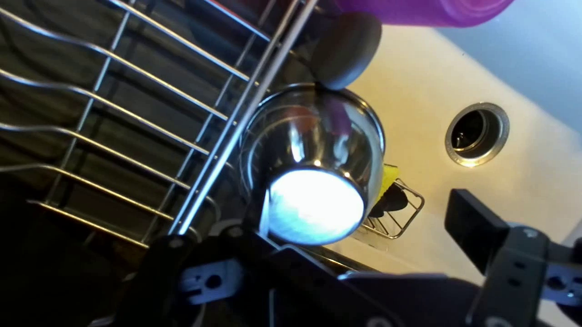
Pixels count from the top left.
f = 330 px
**Find the depth of the silver bowl @ (313, 136).
A: 11.2 inches B: 6.3 inches**
B

**Which is nearer in depth, point (181, 106) or point (388, 169)?
A: point (181, 106) B: point (388, 169)**
A

**So how far away from us is point (339, 161) in this picture?
A: 6.1 inches B: 1.5 inches C: 3.1 inches D: 12.2 inches**
A

**point (180, 49) further from lens than point (153, 195)
A: Yes B: No**
B

**Say the depth of point (292, 69).
A: 9.8 inches B: 6.2 inches**
A

**Could you estimate how far point (540, 181) is from the camera?
A: 24.2 inches B: 52.4 inches**
A

**how far between point (292, 69) and the silver bowl @ (313, 136)
A: 4.1 inches B: 6.8 inches C: 2.5 inches**
A

**How far is point (180, 49) away from point (388, 169)?
A: 20.3 inches B: 10.0 inches**
B

